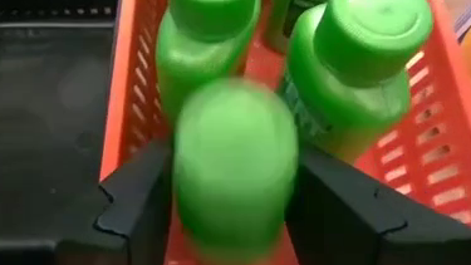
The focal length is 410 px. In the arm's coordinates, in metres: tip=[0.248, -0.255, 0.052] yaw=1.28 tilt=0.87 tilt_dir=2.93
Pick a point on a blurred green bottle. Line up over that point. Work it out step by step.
Blurred green bottle: pixel (235, 123)
Spot straight below the gripper: (229, 146)
Gap right in the image: about 0.002 m
Gap up in the image: about -0.003 m
Image right, in the arm's axes = (cos(yaw), sin(yaw)) = (cos(1.28), sin(1.28)) = (0.287, 0.958)
Image up, in the arm's axes = (-sin(yaw), cos(yaw)) = (-0.958, 0.287)
Move = gap right * image right + gap up * image up = 0.002 * (0.287, 0.958) + (-0.003) * (-0.958, 0.287) = (0.003, 0.001) m
Goal = tip + move = (0.248, -0.255) + (0.003, 0.001) = (0.251, -0.254) m
Length of the move = sqrt(0.003^2 + 0.001^2) = 0.003 m
Lined up to begin with (within 0.02 m)? 0.003 < 0.02, so yes
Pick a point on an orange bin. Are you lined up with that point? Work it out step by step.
Orange bin: pixel (435, 153)
Spot straight below the gripper: (229, 146)
Gap right in the image: about 0.068 m
Gap up in the image: about 0.006 m
Image right, in the arm's axes = (cos(yaw), sin(yaw)) = (cos(1.28), sin(1.28)) = (0.287, 0.958)
Image up, in the arm's axes = (-sin(yaw), cos(yaw)) = (-0.958, 0.287)
Move = gap right * image right + gap up * image up = 0.068 * (0.287, 0.958) + 0.006 * (-0.958, 0.287) = (0.014, 0.067) m
Goal = tip + move = (0.248, -0.255) + (0.014, 0.067) = (0.262, -0.188) m
Length of the move = sqrt(0.014^2 + 0.067^2) = 0.068 m
Lined up (within 0.02 m)? 0.068 >= 0.02, so no
